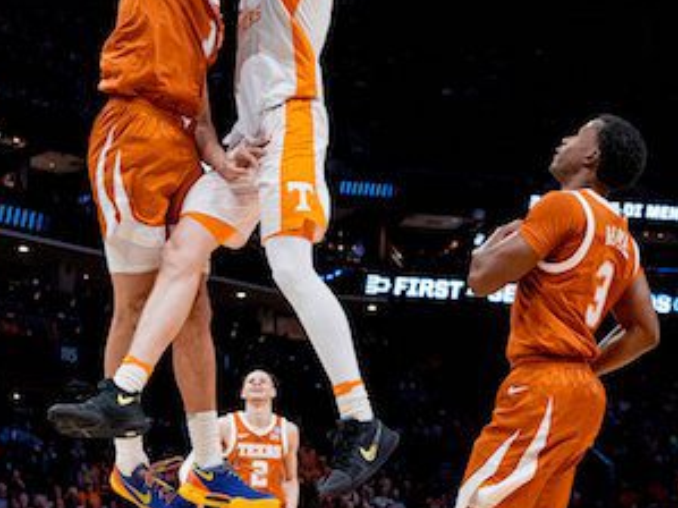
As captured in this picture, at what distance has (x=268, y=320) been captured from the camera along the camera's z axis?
3896cm

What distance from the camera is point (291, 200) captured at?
19.3ft

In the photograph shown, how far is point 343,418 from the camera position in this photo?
6.15 metres

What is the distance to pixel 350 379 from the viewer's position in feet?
20.2

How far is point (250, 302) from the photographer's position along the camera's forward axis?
3841 cm

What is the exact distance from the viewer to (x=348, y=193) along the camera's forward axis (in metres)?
35.2

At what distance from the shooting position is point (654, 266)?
4029 centimetres

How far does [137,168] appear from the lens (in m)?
6.05

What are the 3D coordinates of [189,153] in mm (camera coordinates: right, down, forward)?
(-558, -376, 6174)

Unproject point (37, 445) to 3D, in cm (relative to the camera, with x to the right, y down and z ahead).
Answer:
(-502, 320, 2748)

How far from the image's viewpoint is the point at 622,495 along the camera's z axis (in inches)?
1328

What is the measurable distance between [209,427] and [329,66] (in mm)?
32170

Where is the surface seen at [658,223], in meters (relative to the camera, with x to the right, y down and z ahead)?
(7.06, -0.69, 37.63)
